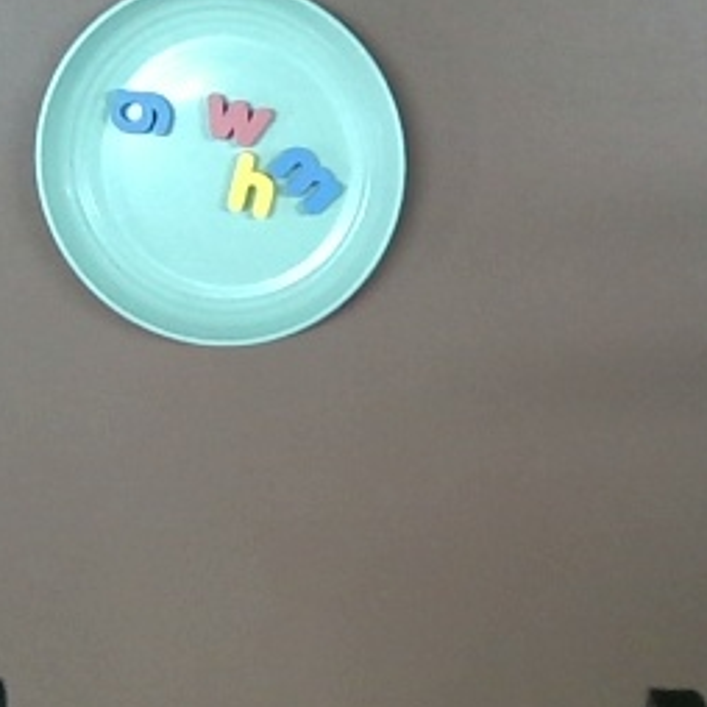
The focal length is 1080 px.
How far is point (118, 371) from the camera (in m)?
0.632
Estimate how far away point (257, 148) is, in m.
0.605
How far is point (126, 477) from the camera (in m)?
0.646
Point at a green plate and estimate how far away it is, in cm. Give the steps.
Position in the image: (215, 143)
Opposite edges: (37, 160), (404, 160)
Size in pixels = 404 - 37 = 367 px
Physical size ≈ 19.9 cm
Depth = focal length * physical size / size in pixels = 1080 * 19.9 / 367 = 58.6 cm
